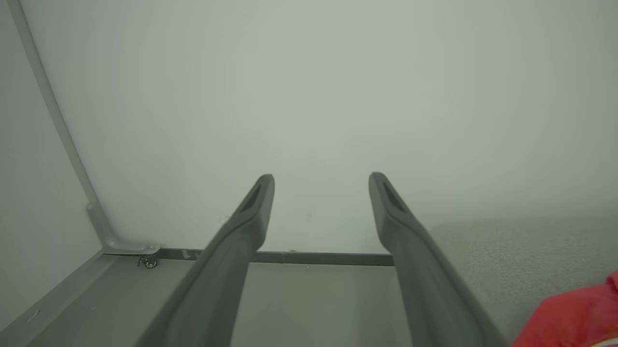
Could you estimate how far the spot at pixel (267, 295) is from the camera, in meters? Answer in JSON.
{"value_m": 0.743}
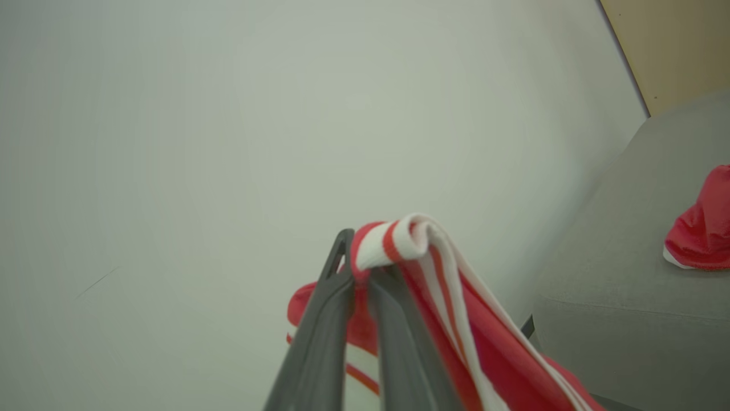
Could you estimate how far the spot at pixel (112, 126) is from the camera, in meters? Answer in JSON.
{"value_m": 0.523}
